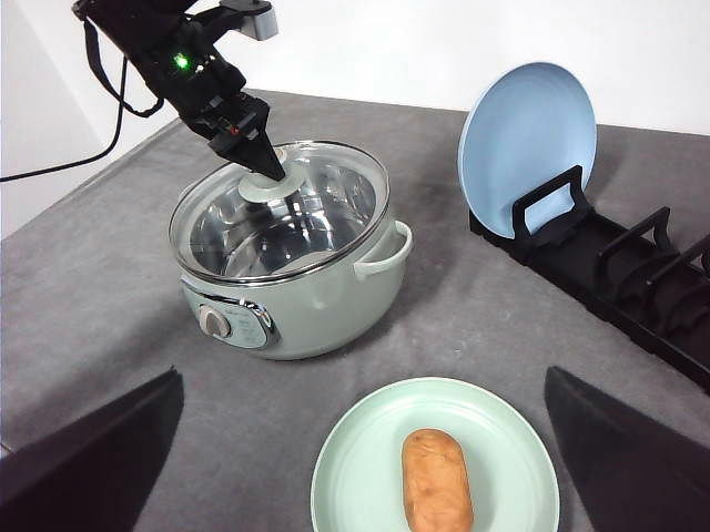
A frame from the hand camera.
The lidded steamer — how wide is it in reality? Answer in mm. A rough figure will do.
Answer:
222 mm
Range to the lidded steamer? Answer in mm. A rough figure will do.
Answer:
487 mm
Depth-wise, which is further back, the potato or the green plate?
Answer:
the green plate
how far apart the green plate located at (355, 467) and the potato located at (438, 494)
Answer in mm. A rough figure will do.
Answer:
92 mm
